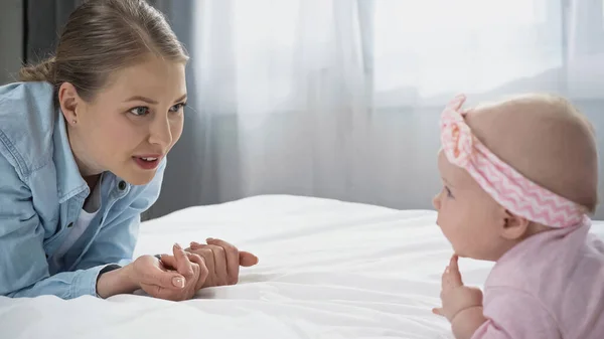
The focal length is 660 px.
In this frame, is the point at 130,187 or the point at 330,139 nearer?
the point at 130,187

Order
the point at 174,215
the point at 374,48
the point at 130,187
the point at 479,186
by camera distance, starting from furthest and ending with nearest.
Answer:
the point at 374,48 → the point at 174,215 → the point at 130,187 → the point at 479,186

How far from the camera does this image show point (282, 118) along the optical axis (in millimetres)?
2725

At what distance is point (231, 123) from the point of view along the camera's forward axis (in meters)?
2.88

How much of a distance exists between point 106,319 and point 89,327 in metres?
0.03

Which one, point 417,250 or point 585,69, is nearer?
point 417,250

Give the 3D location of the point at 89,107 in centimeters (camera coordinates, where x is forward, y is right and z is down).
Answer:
(124, -40, -12)

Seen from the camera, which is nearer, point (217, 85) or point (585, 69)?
point (585, 69)

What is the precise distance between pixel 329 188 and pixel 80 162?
1.43m

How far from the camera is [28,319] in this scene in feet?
3.03

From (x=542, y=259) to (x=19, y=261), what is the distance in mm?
844

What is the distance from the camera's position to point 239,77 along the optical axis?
9.16 feet

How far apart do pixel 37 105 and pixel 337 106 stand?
4.84 feet

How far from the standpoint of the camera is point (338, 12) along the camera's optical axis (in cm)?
250

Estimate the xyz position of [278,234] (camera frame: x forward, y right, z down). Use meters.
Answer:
(1.62, -0.06, 0.16)

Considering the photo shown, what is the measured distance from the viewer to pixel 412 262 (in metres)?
1.32

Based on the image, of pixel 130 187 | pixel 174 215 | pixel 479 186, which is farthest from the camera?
pixel 174 215

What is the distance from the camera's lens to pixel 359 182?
8.35 ft

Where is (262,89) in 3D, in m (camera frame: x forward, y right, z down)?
(2.74, -0.16, -0.33)

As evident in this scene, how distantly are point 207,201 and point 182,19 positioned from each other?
2.65ft

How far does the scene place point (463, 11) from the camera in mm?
2252

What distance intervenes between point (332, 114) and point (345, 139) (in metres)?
0.11

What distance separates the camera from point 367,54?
2.48m
